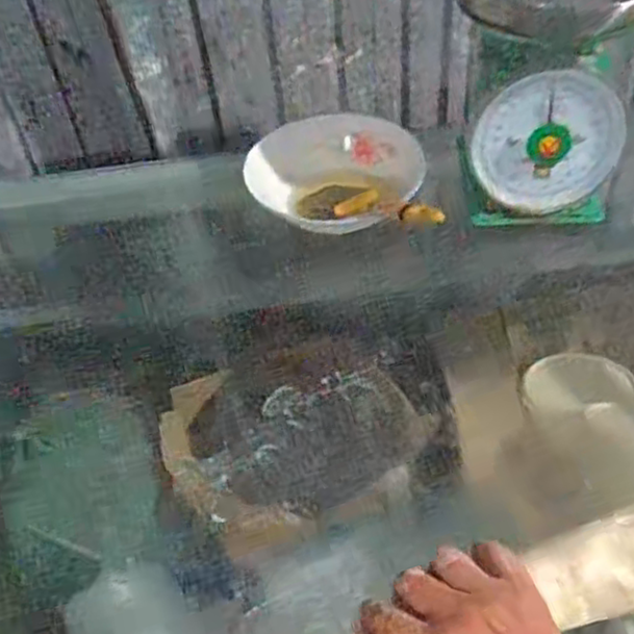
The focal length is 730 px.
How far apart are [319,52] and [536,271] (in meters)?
0.516

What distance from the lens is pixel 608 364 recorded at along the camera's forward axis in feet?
3.809

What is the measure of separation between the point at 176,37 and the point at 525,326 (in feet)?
2.339

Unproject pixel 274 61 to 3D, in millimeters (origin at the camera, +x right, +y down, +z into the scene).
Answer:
(-57, -339, 972)

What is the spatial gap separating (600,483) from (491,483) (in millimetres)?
171

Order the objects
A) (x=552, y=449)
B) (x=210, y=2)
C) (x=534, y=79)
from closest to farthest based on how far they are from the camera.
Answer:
(x=534, y=79) < (x=210, y=2) < (x=552, y=449)

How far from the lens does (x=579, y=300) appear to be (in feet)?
3.922

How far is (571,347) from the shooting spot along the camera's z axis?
3.965ft

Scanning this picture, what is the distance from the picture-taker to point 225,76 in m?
0.976

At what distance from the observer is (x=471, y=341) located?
1.229 metres

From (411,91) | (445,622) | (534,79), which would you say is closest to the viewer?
(445,622)

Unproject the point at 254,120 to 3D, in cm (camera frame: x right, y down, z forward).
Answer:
(-8.7, -27.3, 101.4)

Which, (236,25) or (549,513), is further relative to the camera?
(549,513)

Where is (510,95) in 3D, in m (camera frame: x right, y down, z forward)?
(0.168, -0.192, 0.633)

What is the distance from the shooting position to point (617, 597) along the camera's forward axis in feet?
1.332

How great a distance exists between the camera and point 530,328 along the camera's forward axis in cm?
122.8

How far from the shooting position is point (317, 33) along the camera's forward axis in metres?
0.961

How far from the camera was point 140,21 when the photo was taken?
2.721ft

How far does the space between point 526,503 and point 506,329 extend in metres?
0.288

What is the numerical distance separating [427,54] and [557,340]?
20.57 inches

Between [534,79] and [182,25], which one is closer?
[534,79]

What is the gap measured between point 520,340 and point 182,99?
2.192 feet

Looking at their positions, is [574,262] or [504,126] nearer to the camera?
[504,126]
